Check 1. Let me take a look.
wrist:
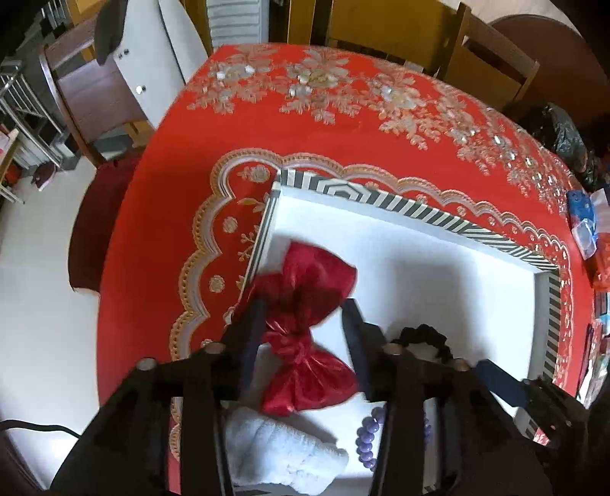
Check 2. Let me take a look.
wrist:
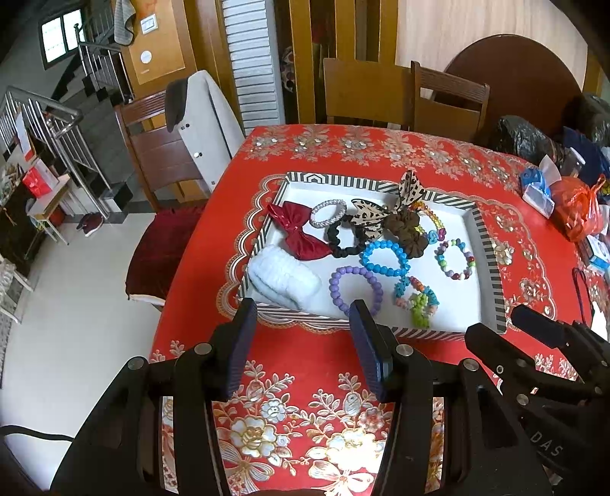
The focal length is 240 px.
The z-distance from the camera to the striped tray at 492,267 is 25.0 cm.
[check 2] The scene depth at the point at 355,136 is 50.8 cm.
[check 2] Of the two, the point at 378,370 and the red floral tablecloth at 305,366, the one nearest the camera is the point at 378,370.
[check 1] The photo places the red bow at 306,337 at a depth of 12.8 cm.
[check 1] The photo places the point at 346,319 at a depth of 10.6 cm.
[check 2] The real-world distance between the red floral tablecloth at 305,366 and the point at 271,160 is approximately 38.6 cm.
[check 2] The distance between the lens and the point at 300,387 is 21.6 cm.
